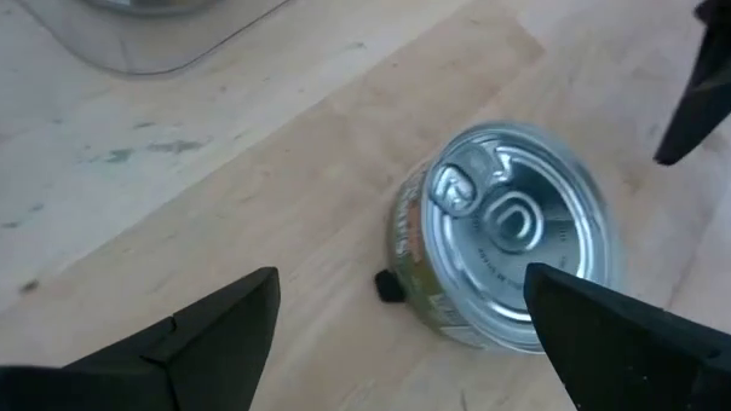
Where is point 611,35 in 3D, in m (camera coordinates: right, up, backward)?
(0.160, 0.110, -0.253)

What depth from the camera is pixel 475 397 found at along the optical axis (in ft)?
0.502

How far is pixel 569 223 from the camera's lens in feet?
0.486

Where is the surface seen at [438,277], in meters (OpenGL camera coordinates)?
(0.023, -0.023, -0.125)

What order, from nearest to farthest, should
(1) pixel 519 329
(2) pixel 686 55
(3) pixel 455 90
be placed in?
(1) pixel 519 329, (3) pixel 455 90, (2) pixel 686 55

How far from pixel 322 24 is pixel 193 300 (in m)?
0.131

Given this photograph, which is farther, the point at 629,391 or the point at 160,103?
the point at 160,103

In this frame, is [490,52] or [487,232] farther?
[490,52]

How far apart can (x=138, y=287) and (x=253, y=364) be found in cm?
6.3

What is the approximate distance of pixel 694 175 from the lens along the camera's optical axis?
23.9 cm

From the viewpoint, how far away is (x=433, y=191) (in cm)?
13.3

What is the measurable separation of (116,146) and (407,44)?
13.6 cm

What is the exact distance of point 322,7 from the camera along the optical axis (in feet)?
0.601

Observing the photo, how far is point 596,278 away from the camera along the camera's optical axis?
0.143 m

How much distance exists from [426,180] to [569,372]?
7.1cm

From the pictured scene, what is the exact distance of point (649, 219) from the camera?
21.5 centimetres

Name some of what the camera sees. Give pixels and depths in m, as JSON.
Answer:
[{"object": "can", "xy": [506, 268], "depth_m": 0.134}]

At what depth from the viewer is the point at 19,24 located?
138mm
